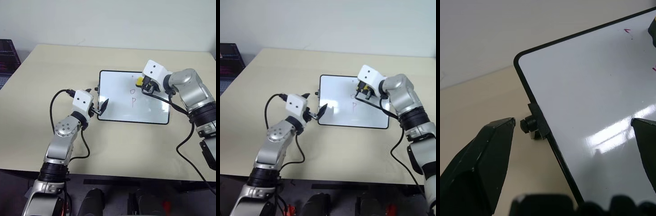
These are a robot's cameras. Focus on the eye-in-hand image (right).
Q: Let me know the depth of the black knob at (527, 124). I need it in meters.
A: 0.149 meters
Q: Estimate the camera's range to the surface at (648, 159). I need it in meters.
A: 0.087 meters
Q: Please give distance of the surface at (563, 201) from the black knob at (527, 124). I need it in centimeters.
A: 10.1 centimeters
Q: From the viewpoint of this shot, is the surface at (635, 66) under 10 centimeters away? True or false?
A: False
